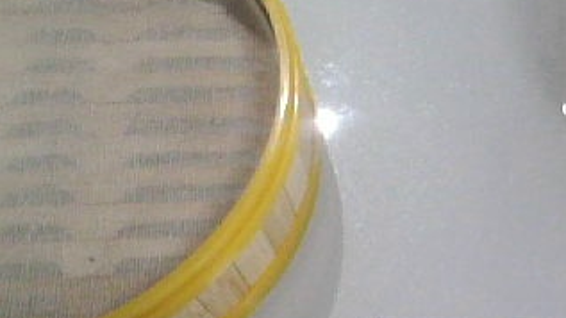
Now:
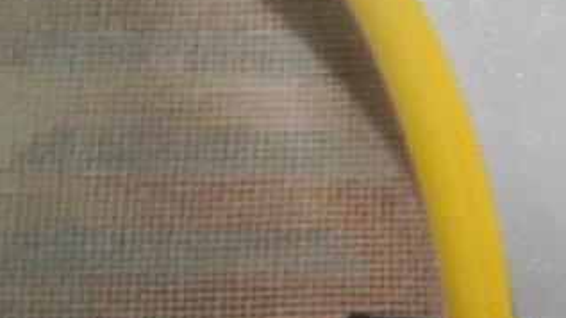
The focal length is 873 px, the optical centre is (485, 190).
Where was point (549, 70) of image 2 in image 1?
[331, 51]
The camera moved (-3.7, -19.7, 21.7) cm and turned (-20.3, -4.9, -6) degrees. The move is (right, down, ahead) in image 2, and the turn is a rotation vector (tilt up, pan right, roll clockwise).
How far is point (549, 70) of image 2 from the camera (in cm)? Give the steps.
In image 1: (331, 51)
Lens distortion: small
Without the rotation = (331, 51) rotated by (20.3, 4.9, 6) degrees = (427, -311)
Disparity in y = -311 − 70 = -381 px
Pixels from centre = -311 − 190 = -501 px
Depth = (focal length × move down − pixels from centre × move ahead) / disparity = (873 × (-19.7) − (-501) × 21.7) / (-381) = (-17198.1 − (-10871.7)) / (-381) = -6326.4 / (-381) = 16.6 cm
